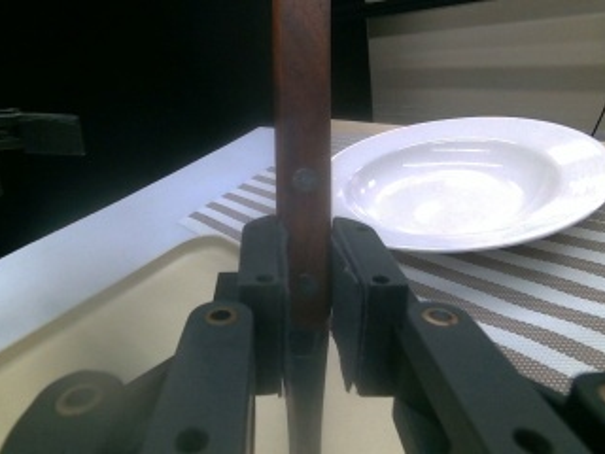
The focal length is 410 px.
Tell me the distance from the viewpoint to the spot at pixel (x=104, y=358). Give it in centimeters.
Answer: 26.9 cm from the camera.
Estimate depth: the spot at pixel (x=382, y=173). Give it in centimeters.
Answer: Its depth is about 39.0 cm.
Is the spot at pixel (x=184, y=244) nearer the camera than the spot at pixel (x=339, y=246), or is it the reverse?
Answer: The spot at pixel (x=339, y=246) is the nearer one.
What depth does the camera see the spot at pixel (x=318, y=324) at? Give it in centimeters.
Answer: Around 8.7 cm.
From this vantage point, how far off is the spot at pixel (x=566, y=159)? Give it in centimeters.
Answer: Approximately 31.0 cm.
